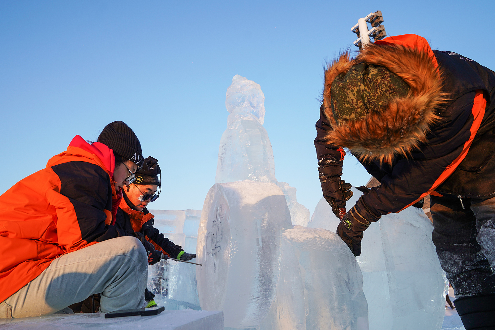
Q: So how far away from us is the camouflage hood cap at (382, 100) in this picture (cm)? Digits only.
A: 93.5
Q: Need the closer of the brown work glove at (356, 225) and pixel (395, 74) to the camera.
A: pixel (395, 74)
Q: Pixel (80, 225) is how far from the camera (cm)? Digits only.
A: 107.8
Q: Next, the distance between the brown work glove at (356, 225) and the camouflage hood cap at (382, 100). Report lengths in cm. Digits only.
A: 50.1
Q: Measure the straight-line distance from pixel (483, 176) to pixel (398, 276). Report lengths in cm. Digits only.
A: 47.9
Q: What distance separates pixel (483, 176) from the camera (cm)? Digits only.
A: 109.9
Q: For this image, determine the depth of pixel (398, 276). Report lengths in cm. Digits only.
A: 139.7
